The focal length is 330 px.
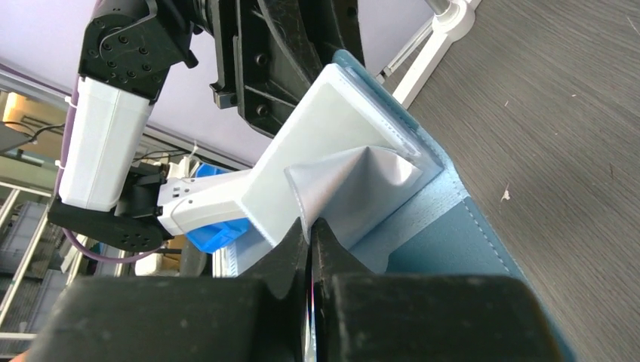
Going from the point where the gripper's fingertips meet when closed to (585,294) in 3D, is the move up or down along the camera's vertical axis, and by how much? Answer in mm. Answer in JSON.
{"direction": "down", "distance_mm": 81}

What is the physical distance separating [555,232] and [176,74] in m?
0.62

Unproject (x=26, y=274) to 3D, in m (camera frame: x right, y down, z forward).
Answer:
(-2.694, 0.830, 3.008)

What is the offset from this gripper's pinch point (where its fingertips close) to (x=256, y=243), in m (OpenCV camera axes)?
(-0.133, 0.116, 0.601)

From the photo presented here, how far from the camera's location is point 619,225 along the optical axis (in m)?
0.29

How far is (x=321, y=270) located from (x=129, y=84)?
253 mm

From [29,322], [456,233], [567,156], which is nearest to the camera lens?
[456,233]

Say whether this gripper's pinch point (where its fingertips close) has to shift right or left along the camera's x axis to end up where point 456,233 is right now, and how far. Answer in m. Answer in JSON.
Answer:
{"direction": "right", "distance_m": 0.062}

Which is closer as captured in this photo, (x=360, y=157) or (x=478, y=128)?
(x=360, y=157)

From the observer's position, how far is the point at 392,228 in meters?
0.15

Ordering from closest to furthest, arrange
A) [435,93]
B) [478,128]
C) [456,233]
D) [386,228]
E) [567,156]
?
1. [456,233]
2. [386,228]
3. [567,156]
4. [478,128]
5. [435,93]

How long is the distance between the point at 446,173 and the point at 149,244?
0.38 meters

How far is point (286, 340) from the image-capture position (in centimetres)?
5.5

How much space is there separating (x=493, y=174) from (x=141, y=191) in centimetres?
43.7

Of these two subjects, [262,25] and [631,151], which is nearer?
[262,25]

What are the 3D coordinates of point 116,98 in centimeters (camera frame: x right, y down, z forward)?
(-16.8, -7.3, 27.2)

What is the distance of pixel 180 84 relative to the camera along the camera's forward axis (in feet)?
2.00

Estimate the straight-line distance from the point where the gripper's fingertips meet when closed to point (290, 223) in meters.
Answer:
0.02

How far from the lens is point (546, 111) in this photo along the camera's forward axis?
36.6 centimetres

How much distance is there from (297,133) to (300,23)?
0.05 metres

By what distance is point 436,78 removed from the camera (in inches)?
20.01

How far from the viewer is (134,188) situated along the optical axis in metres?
0.41

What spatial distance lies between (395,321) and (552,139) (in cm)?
41.2

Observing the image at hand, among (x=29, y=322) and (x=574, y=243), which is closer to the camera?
(x=574, y=243)

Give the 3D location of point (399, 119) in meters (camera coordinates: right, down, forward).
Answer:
(0.037, -0.029, 0.143)

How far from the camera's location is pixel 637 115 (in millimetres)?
304

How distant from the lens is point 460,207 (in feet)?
0.45
